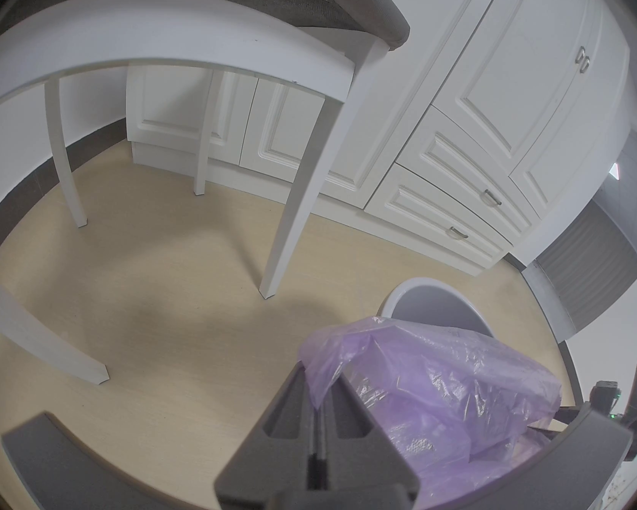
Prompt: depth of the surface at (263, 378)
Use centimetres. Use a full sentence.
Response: The surface at (263, 378) has a depth from the camera of 28.3 centimetres.

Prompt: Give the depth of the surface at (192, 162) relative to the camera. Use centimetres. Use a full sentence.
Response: In camera coordinates, the surface at (192, 162) has a depth of 50.8 centimetres.

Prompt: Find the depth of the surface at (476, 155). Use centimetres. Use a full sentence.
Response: From the viewpoint of this photo, the surface at (476, 155) is 45.3 centimetres away.

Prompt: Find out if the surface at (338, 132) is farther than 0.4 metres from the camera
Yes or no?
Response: No.

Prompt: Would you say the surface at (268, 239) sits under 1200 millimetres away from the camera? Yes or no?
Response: Yes.

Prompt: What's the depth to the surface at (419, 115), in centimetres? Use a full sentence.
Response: In camera coordinates, the surface at (419, 115) has a depth of 40.4 centimetres.

